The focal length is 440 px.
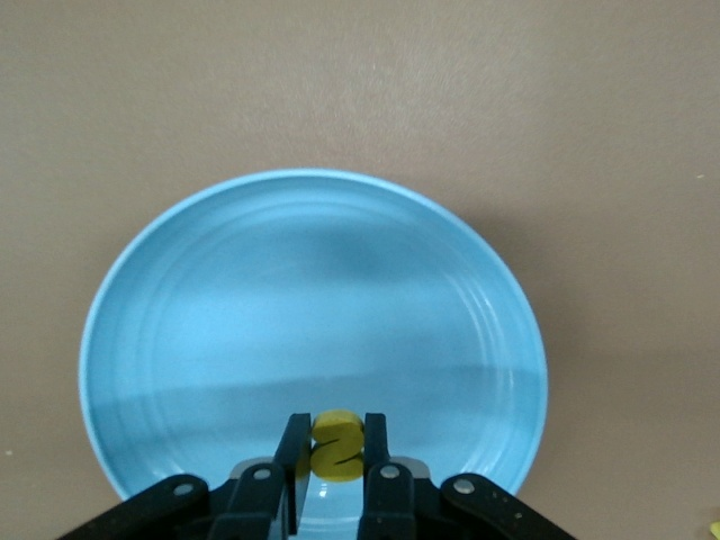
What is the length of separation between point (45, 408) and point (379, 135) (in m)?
0.210

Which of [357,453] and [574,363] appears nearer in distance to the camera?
[357,453]

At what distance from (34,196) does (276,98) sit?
0.117 metres

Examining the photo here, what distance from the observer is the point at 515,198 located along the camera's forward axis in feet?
0.630

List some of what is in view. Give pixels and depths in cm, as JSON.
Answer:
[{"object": "blue plate", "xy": [315, 293], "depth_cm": 19.6}]

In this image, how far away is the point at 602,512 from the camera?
227 mm

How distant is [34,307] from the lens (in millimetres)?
204

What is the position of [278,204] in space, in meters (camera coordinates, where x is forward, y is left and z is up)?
(0.179, 0.035, 0.029)

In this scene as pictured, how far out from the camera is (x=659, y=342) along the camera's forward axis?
206mm

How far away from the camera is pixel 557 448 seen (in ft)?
0.719

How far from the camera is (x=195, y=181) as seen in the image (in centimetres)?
19.1

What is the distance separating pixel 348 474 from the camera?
0.152 metres

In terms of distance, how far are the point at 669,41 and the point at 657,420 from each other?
0.174 meters

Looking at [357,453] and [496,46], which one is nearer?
[357,453]

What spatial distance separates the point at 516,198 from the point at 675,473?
167 millimetres

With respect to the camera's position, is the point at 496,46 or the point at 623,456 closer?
the point at 496,46

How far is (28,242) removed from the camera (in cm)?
19.7

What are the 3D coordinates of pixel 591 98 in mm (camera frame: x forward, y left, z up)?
(183, -96, 75)
